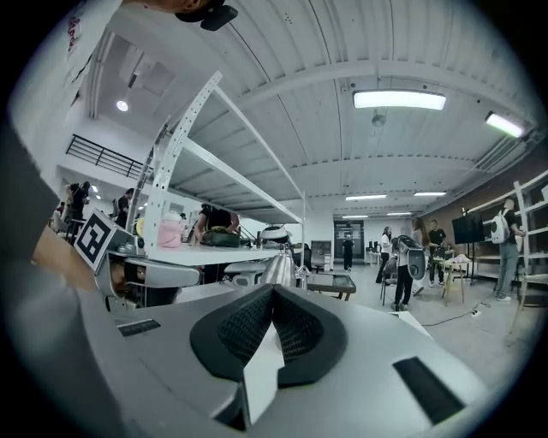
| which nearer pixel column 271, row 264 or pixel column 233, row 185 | Pixel column 271, row 264 |
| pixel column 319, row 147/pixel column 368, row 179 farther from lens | Pixel column 368, row 179 |
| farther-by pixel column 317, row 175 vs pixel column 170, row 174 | 2.85 m |
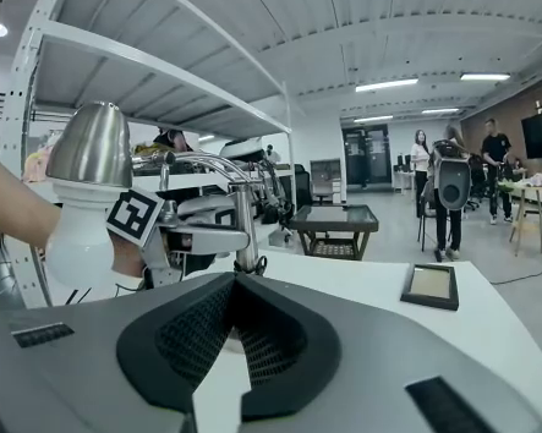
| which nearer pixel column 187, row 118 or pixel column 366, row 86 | Pixel column 187, row 118 |
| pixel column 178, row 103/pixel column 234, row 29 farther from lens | Pixel column 234, row 29 |
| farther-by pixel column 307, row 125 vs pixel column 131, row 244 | 4.42 m |
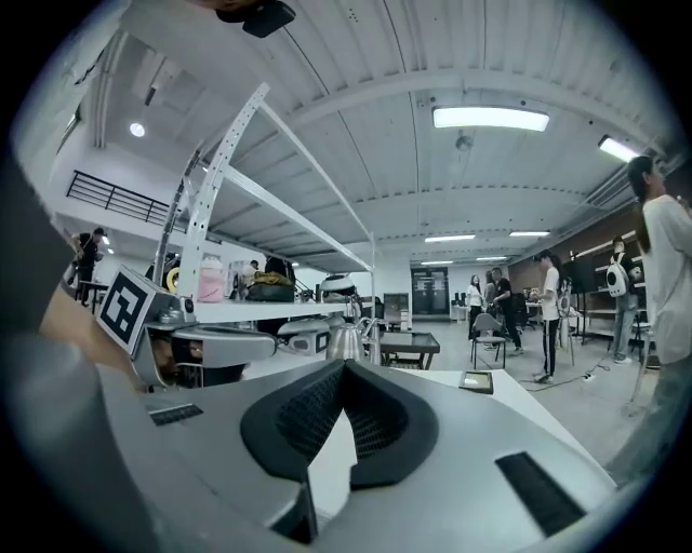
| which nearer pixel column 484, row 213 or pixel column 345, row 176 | Pixel column 345, row 176 |
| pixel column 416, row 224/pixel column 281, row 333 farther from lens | Pixel column 416, row 224 |
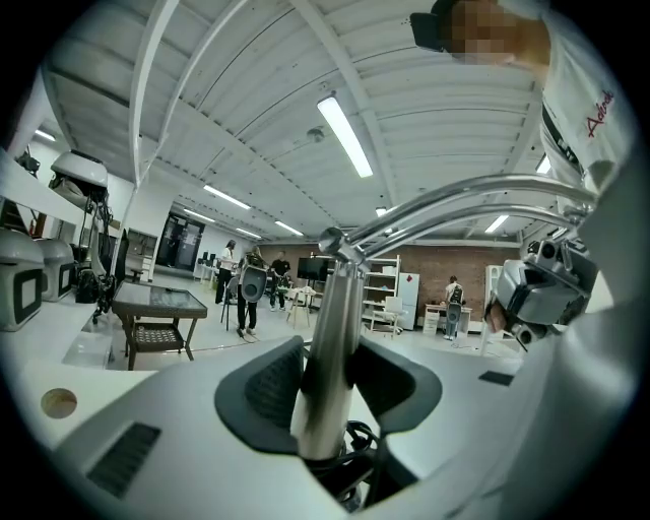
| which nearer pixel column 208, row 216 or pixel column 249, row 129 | Pixel column 249, row 129 |
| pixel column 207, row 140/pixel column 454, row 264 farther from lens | Pixel column 454, row 264 |
